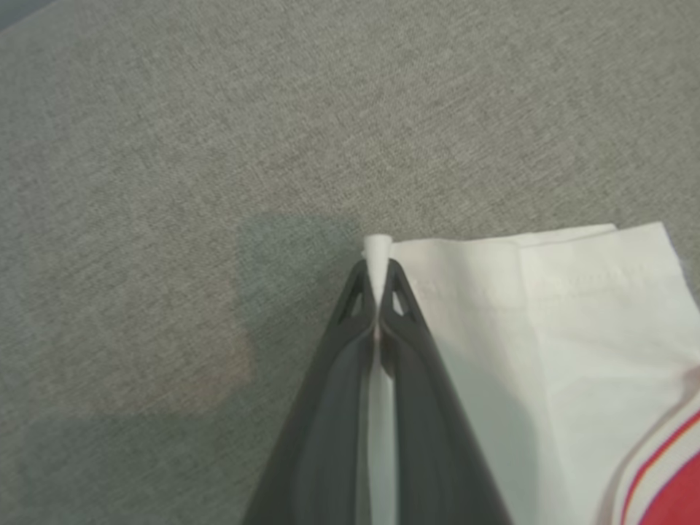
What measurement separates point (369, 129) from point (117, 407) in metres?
0.11

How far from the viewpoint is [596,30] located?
0.12 metres

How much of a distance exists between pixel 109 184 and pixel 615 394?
6.73 inches

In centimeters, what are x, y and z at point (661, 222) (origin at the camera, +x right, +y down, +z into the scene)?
(10.8, -1.4, 11.6)

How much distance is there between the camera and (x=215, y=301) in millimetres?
108

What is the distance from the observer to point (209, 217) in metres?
0.11

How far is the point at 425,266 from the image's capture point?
0.11 m

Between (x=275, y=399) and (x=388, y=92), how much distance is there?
10.3 centimetres

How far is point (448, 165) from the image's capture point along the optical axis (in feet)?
0.38

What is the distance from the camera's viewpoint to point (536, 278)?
11.1 centimetres

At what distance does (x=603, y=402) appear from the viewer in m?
0.11

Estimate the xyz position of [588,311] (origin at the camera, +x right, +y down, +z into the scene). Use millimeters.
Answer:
(75, 16, 109)

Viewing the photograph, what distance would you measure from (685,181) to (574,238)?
0.05m

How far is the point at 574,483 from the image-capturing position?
0.349 ft
